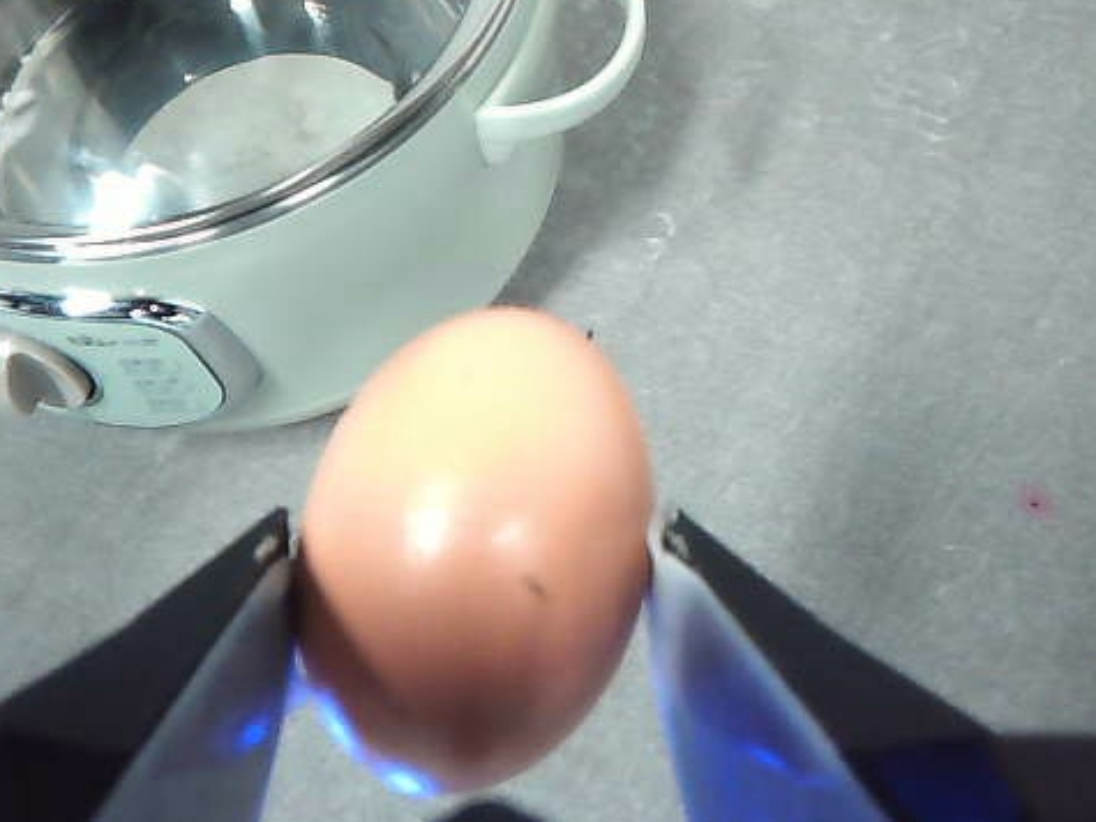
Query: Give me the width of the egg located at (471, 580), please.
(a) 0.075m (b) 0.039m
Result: (b) 0.039m
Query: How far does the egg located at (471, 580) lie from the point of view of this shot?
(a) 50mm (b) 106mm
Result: (b) 106mm
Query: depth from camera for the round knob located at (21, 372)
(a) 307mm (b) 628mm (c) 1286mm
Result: (a) 307mm
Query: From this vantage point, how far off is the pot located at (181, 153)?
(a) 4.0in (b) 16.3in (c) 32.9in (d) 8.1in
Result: (b) 16.3in
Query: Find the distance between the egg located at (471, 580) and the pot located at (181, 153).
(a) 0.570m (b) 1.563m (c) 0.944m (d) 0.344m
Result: (d) 0.344m
